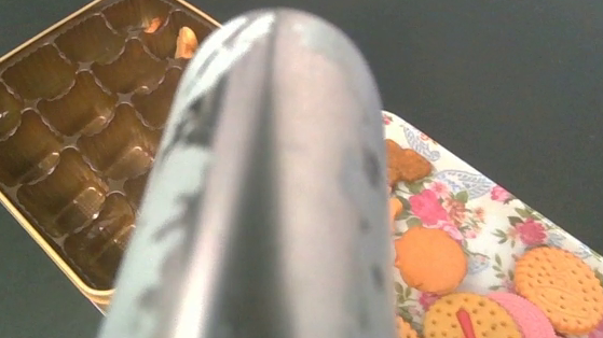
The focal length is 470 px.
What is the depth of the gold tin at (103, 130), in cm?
28.7
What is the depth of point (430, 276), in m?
0.267
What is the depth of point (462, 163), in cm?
31.7
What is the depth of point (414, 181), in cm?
31.9
